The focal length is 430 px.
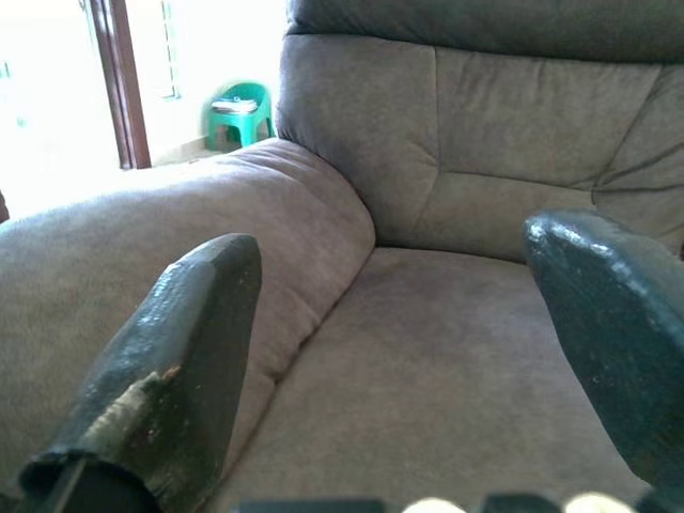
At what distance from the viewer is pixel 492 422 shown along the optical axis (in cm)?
33.3

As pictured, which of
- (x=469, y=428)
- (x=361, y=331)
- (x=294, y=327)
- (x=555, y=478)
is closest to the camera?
(x=555, y=478)

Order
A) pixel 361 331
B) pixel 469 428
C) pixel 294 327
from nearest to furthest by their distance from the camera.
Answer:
pixel 469 428, pixel 294 327, pixel 361 331

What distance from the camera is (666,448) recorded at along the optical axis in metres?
0.063

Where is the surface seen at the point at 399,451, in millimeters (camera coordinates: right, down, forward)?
(42, 150, 316)

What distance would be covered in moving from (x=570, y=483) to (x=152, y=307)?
0.334m

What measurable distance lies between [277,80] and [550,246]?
71.6 cm

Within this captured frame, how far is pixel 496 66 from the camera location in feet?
2.027

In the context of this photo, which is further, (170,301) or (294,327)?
(294,327)

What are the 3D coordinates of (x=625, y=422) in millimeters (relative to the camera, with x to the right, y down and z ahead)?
(47, 29, 70)

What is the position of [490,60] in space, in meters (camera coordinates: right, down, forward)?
(0.214, -0.275, 0.622)

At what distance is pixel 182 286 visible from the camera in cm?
6.8

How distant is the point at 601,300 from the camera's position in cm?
7.2

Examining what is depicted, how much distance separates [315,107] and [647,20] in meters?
0.460

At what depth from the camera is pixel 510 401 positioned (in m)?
0.351

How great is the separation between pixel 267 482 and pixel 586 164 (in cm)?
56.8

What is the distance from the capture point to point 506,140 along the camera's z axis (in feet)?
1.999

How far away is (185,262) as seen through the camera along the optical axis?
76 millimetres

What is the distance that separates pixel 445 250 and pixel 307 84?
33.6 cm

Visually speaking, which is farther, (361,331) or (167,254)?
(361,331)

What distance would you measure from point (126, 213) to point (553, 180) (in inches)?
21.38

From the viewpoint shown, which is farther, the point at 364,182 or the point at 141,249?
the point at 364,182

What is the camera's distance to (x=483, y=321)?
0.449 m
